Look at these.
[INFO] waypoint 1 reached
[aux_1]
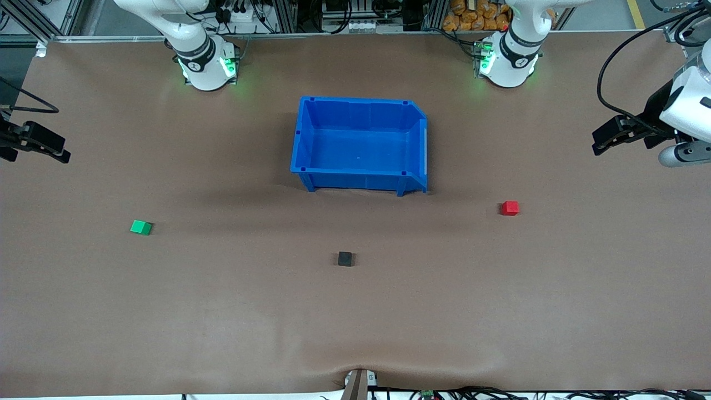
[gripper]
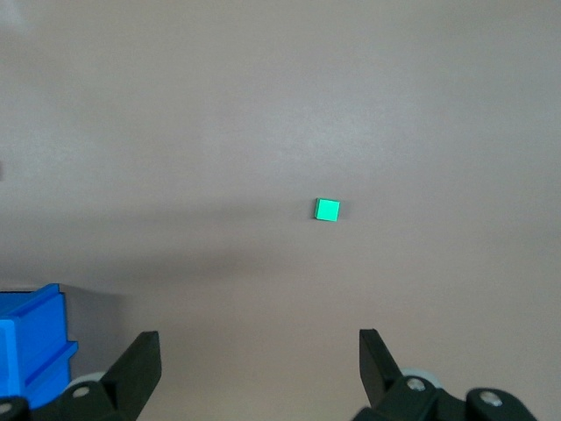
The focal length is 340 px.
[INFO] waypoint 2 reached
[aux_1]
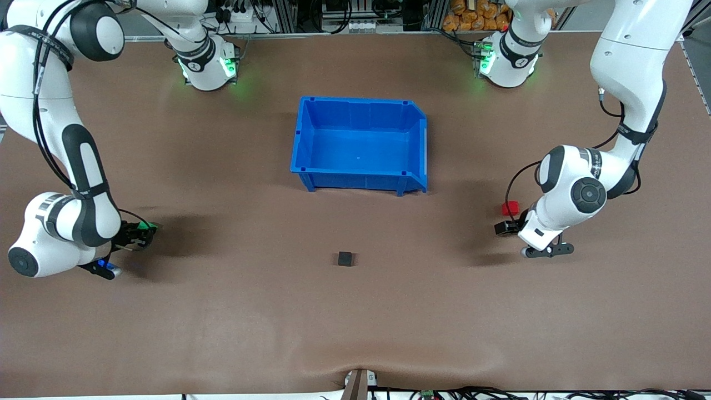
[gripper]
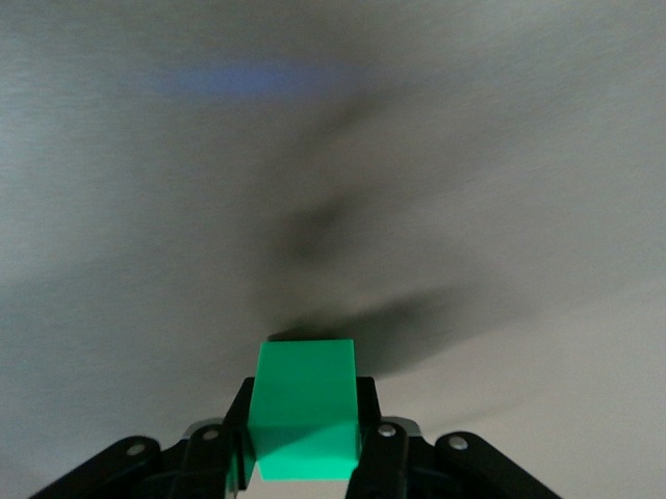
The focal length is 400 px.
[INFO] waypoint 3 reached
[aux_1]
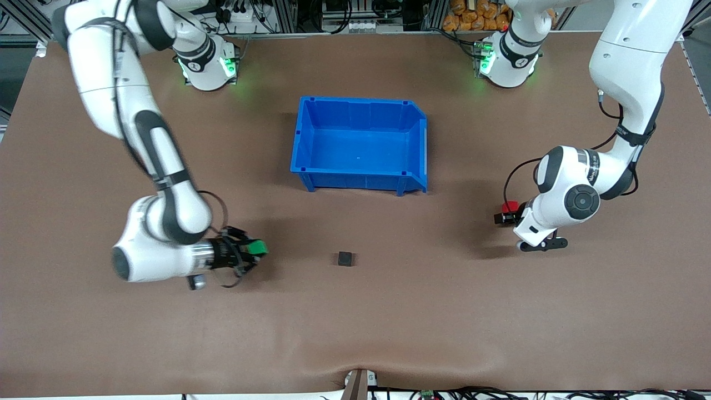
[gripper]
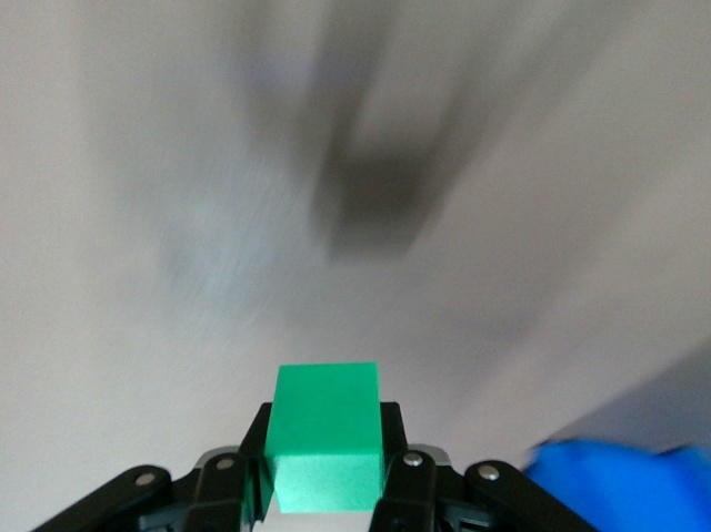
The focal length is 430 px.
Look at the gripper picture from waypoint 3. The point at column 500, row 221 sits 200 mm from the camera.
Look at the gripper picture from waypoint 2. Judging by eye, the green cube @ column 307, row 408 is 127 mm from the camera.
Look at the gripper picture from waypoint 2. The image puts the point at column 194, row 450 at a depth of 108 mm.
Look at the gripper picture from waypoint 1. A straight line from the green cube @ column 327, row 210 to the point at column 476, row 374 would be 468 mm long.
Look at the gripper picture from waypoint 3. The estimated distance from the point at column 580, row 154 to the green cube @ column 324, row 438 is 151 mm.
